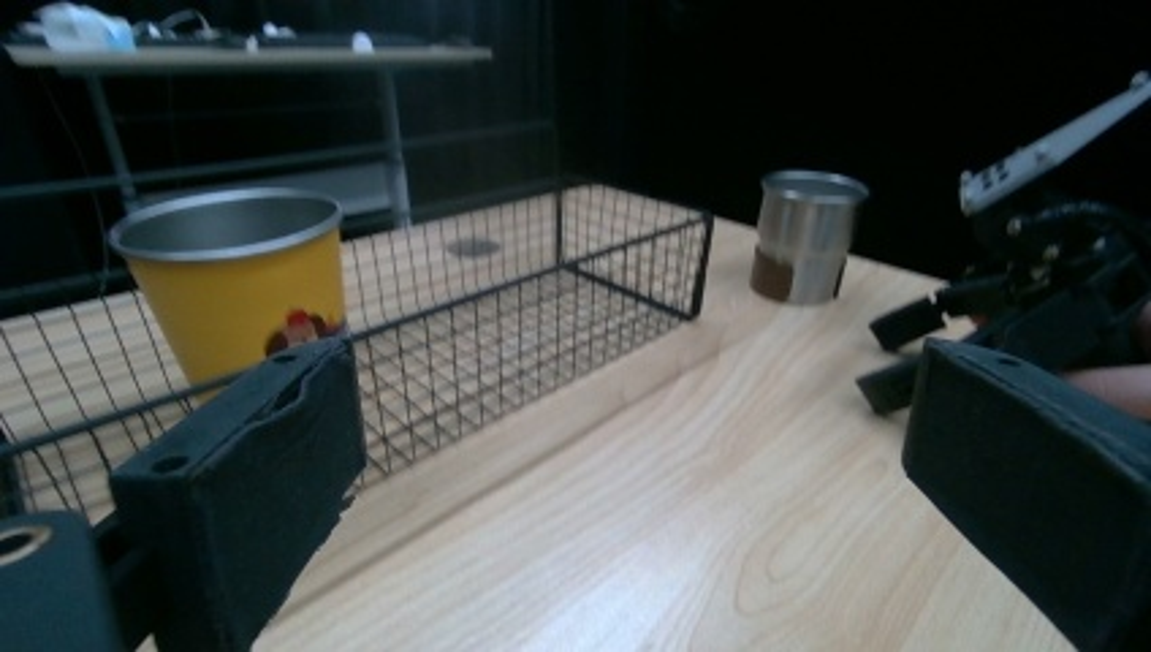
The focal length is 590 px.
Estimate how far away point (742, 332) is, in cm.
41.2
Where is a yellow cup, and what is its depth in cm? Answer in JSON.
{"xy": [272, 294], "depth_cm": 22.6}
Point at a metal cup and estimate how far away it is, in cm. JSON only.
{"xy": [813, 199], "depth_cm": 41.1}
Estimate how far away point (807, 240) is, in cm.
42.6
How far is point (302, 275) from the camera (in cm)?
23.3
